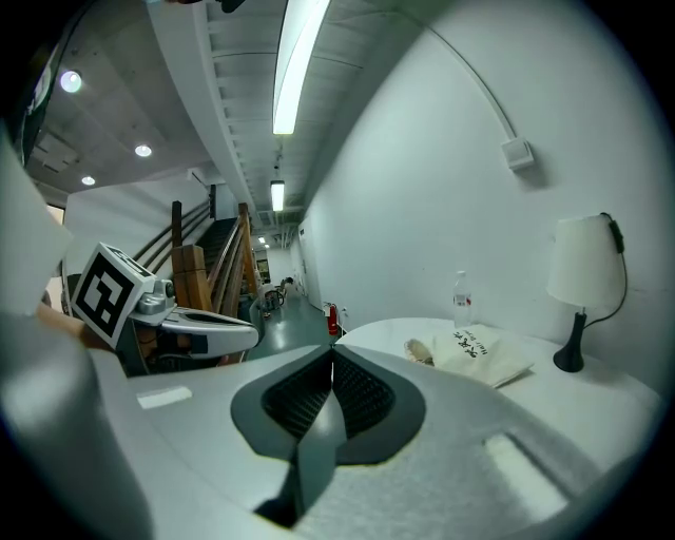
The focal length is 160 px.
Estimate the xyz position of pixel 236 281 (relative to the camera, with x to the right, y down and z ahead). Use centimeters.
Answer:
(-140.5, 19.0, 206.4)

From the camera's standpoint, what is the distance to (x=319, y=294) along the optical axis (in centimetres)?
321.2

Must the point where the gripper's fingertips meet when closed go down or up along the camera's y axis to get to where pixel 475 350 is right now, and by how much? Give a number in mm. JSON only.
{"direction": "down", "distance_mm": 157}

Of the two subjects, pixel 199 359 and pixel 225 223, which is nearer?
pixel 199 359

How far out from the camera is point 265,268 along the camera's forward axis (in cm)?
462.7

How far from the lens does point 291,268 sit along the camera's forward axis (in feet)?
15.460

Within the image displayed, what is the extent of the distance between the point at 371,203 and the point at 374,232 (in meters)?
0.223

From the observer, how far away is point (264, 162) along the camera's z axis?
1.969 m

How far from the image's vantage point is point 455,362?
292 mm

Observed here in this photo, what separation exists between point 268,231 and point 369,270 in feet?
13.178

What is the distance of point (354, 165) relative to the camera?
1.225 m

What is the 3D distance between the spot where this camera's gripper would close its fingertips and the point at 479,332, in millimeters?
509

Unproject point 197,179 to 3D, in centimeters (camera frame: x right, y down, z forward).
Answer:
(-373.6, -239.2, 320.4)

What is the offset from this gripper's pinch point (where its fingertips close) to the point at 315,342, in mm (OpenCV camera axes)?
(-264, 985, 1987)

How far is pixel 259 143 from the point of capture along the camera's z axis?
156.8 centimetres

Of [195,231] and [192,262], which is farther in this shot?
[195,231]

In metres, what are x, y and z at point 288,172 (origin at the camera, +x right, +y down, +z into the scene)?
(-0.780, -1.590, 2.374)

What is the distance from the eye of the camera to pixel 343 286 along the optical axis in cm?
192.3

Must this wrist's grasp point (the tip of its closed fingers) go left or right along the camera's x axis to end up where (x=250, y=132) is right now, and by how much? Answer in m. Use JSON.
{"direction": "left", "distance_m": 0.939}

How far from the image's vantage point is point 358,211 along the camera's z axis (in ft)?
4.361

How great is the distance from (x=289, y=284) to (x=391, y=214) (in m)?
4.378

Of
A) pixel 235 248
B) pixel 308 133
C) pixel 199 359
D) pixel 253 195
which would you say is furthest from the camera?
pixel 253 195

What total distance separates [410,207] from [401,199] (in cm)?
8.6

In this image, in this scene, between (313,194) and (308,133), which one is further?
(313,194)

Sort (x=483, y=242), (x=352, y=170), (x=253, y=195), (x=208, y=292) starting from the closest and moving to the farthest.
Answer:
(x=483, y=242) → (x=208, y=292) → (x=352, y=170) → (x=253, y=195)

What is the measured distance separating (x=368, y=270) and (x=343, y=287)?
67.5cm

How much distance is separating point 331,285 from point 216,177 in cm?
459.0
